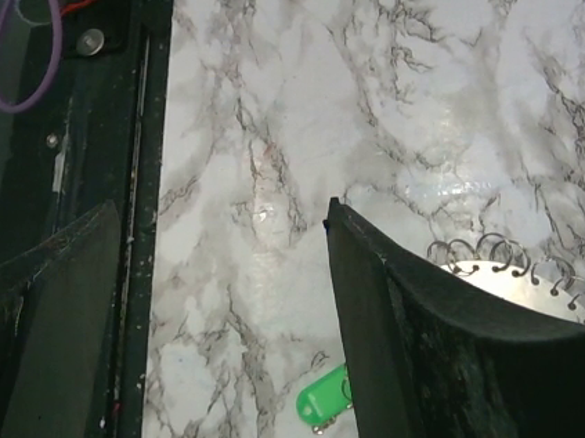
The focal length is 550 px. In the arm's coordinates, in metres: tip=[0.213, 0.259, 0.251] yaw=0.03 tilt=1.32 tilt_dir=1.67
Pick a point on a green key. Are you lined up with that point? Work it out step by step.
Green key: pixel (325, 398)
Spot straight below the gripper: (335, 325)
Error right in the image ≈ -0.008 m
Error up in the image ≈ -0.045 m
Image right, in the arm's axes = (cos(yaw), sin(yaw)) = (cos(0.03), sin(0.03)) = (1.000, 0.030)
Image up, in the arm's axes = (-sin(yaw), cos(yaw)) = (-0.030, 1.000)
Move = error right × image right + error up × image up = -0.008 × (1.000, 0.030) + (-0.045) × (-0.030, 1.000) = (-0.007, -0.045) m
New position = tip + move = (0.213, 0.259) + (-0.007, -0.045) = (0.206, 0.214) m
Length of the move = √((-0.007)² + (-0.045)²) = 0.046 m
Lined up (within 0.02 m)? 0.046 ≥ 0.02, so no
